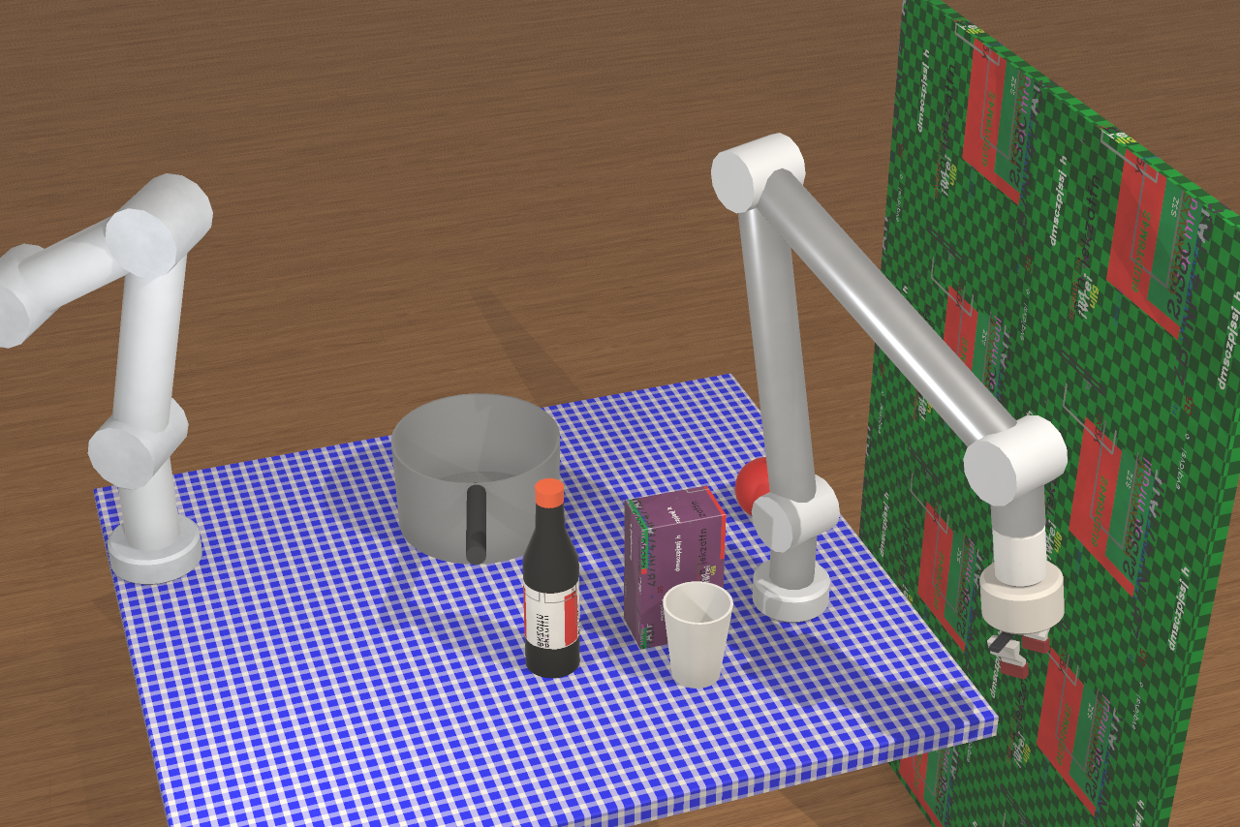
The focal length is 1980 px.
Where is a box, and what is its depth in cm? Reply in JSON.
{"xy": [668, 554], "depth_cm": 212.9}
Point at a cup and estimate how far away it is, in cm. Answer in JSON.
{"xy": [697, 631], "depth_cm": 207.8}
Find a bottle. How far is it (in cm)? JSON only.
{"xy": [551, 589], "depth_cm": 208.1}
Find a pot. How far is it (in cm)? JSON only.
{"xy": [472, 455], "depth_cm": 246.7}
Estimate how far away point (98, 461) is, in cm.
221.2
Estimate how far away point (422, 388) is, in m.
3.906
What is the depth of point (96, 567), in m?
3.401
